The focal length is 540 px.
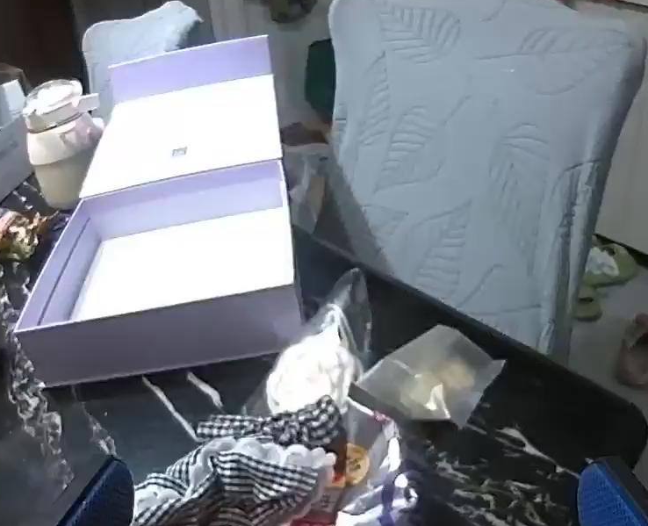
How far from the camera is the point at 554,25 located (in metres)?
0.55

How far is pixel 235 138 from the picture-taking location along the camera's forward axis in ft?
1.92

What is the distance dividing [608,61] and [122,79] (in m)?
0.61

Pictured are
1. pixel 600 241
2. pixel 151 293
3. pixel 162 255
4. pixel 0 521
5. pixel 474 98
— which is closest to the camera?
pixel 0 521

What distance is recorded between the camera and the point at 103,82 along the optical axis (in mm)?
946

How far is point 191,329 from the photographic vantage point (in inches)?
14.83

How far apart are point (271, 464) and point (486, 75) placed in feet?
1.76

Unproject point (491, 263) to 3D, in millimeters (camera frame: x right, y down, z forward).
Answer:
(199, 0, 626)

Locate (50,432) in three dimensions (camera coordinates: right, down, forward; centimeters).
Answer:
(-20.5, 12.2, 35.2)

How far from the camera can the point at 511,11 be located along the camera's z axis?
600mm

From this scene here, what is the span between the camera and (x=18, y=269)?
1.836 ft

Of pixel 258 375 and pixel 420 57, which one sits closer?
pixel 258 375

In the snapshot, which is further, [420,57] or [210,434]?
[420,57]

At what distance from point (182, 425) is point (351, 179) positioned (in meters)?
0.49

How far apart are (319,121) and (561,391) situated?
2.27 meters

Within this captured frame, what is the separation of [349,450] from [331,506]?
3.2cm

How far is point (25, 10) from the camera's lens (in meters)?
3.17

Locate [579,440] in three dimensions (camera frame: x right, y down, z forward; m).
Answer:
(0.158, 0.109, 0.297)

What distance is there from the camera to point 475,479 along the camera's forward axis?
0.943 feet

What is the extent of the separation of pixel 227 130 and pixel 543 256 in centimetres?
38.9

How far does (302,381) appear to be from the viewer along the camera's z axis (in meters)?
0.34

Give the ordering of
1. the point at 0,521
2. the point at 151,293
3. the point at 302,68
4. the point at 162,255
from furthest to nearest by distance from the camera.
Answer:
the point at 302,68
the point at 162,255
the point at 151,293
the point at 0,521

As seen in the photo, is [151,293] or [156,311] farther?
[151,293]
